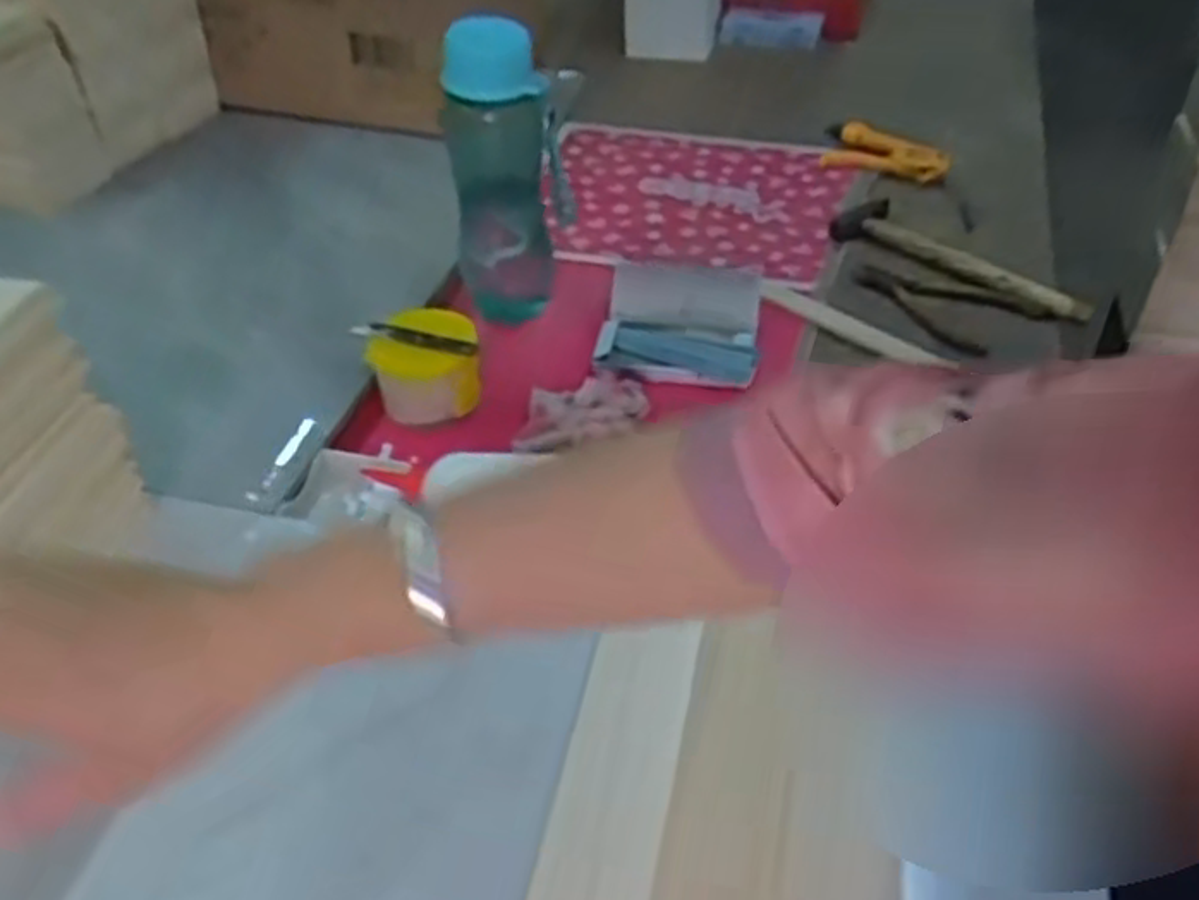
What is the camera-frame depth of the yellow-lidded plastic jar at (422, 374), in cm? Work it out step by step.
Edges: (422, 307), (422, 426)
True span parallel to the image plane ≈ 9.1 cm
Apparent span = 426 − 307 = 119 px
Focal length ≈ 1080 px
Depth = focal length × true span ÷ apparent span = 1080 × 9.1 ÷ 119 = 82.6 cm
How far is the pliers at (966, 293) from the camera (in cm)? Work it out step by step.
Edges: (852, 275), (1047, 318)
True span parallel to the image plane ≈ 16.8 cm
Apparent span = √((1047 − 852)² + (318 − 275)²) = 200 px
Depth = focal length × true span ÷ apparent span = 1080 × 16.8 ÷ 200 = 90.7 cm
